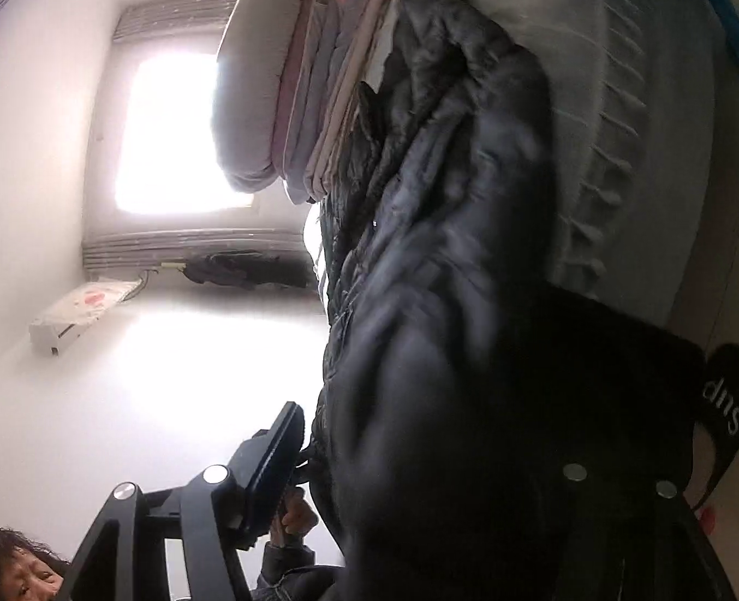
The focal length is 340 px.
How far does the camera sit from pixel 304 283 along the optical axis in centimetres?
280.0

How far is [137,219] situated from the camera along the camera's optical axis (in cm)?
238.2

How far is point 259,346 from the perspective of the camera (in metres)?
2.112

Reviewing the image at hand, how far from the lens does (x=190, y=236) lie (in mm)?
2543

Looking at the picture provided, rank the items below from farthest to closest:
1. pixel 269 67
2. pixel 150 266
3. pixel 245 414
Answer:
pixel 150 266, pixel 245 414, pixel 269 67

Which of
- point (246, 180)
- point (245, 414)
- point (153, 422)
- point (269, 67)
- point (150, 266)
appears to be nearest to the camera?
point (269, 67)

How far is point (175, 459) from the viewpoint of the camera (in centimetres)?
114.2

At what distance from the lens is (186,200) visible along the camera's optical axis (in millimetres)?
2427

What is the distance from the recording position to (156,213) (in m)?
2.406

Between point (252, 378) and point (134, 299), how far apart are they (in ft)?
4.569

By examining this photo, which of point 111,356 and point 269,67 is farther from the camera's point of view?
point 111,356

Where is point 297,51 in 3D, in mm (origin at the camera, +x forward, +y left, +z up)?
(687, 200, 653)

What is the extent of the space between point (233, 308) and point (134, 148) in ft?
5.576

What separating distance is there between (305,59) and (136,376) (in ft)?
5.676

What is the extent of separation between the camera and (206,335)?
2073 millimetres

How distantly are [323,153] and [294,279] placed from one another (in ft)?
6.420

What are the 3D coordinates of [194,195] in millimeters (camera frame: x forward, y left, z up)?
(2425, 1454, 885)

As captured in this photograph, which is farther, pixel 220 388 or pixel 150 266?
pixel 150 266

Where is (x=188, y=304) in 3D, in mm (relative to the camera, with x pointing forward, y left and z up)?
(2389, 1439, -9)

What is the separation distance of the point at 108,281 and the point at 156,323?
2.499 ft

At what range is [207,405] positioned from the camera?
1504 mm

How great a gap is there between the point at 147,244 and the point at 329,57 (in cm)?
256.1
